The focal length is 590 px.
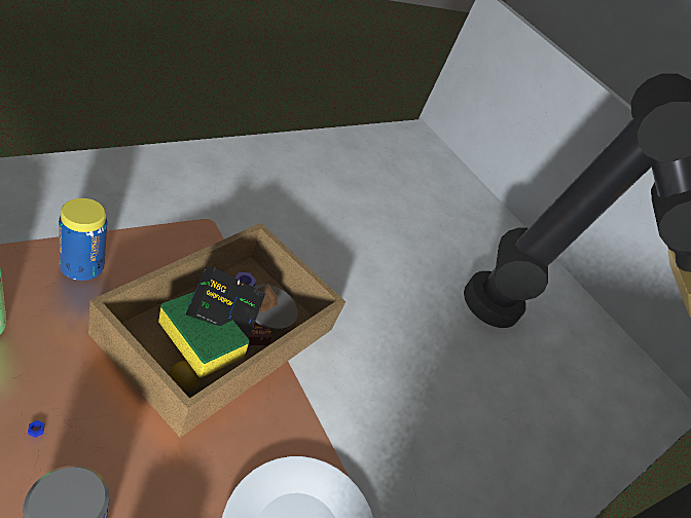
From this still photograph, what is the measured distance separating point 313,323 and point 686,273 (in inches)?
24.26

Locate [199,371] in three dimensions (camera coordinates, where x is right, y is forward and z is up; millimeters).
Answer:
(-190, 782, -147)

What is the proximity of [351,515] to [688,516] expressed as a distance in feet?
1.958

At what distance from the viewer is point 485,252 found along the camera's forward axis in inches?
49.56

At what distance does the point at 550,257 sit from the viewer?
1003 mm

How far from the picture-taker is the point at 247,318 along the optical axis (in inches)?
33.17

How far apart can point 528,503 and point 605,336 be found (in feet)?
1.540

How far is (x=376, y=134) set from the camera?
1.443 metres

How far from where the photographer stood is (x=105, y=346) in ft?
2.676

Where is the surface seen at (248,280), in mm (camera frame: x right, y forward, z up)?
(-159, 978, -35)

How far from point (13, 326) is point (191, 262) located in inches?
9.50

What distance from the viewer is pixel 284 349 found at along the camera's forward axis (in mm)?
855

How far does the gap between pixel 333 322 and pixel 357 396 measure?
4.94 inches

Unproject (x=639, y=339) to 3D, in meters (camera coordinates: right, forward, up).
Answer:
(0.622, 1.206, -0.171)

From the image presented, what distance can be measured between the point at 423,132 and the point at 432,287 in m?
0.557

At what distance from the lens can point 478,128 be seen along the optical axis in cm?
142.6

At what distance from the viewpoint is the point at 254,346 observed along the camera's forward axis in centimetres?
90.3

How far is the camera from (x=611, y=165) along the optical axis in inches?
34.30
